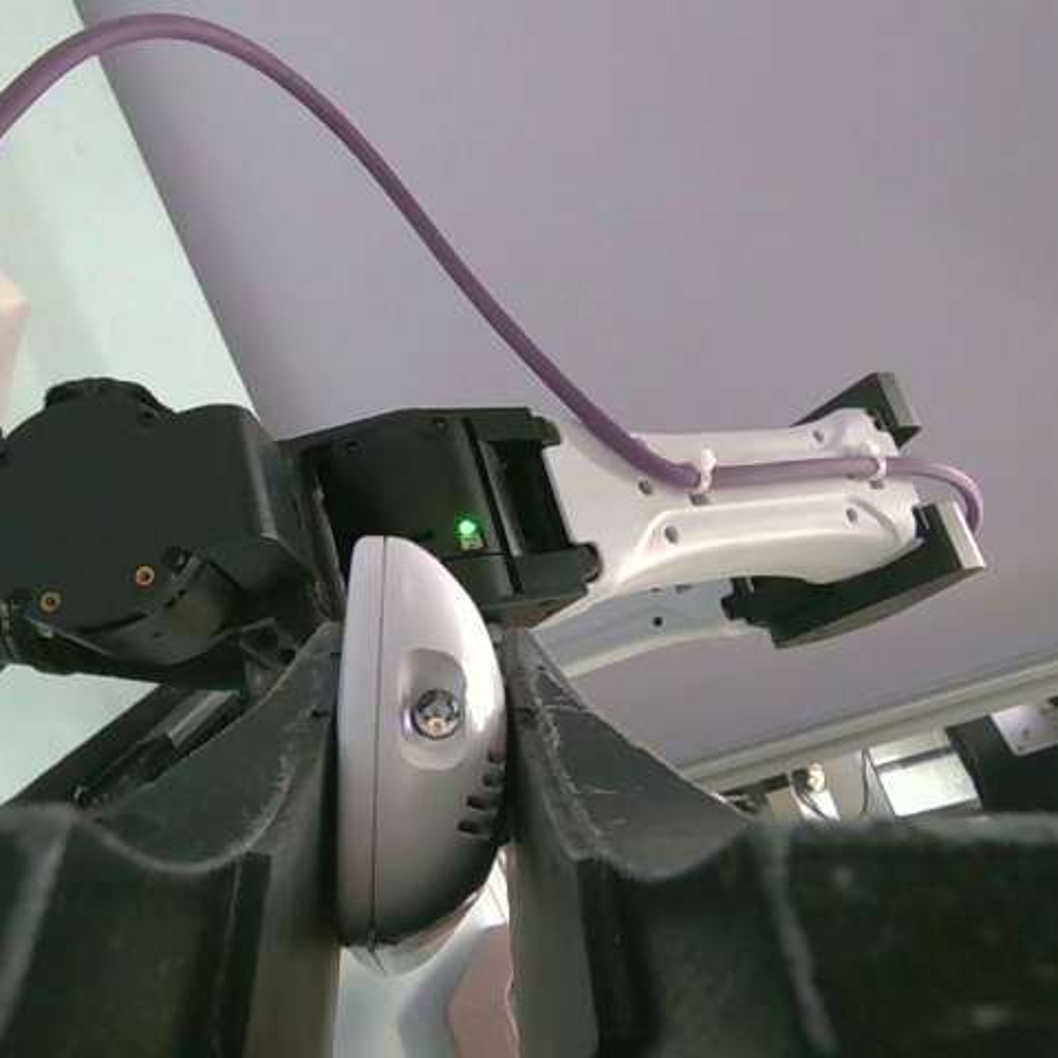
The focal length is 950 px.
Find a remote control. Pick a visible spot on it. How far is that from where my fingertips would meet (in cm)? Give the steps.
Where the fingertips would meet: pixel (432, 651), depth ≈ 14.9 cm
Remote control: pixel (417, 761), depth ≈ 10.0 cm
Forward = object depth - fingertip depth = 10.0 - 14.9 = -4.9 cm
Right of the fingertips ≈ -0.1 cm
Down from the fingertips ≈ 0.5 cm
Straight-line distance = √(forward² + right² + down²) = √((-4.9)² + (-0.1)² + 0.5²) = 4.9 cm
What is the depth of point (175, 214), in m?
0.86
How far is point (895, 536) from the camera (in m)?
0.37
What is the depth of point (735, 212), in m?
0.76
